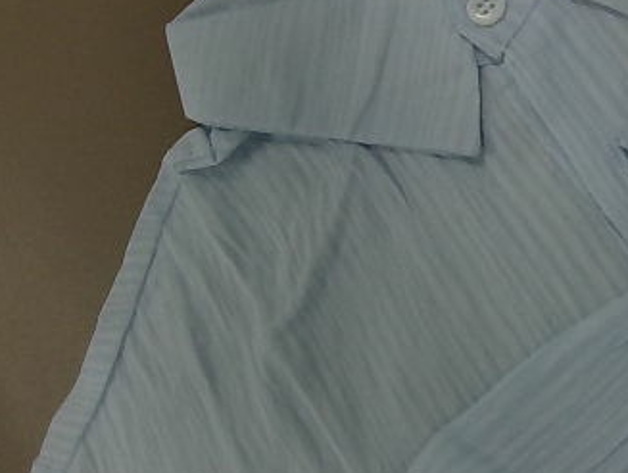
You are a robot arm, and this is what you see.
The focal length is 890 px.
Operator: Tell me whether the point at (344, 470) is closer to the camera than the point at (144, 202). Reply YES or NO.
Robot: YES
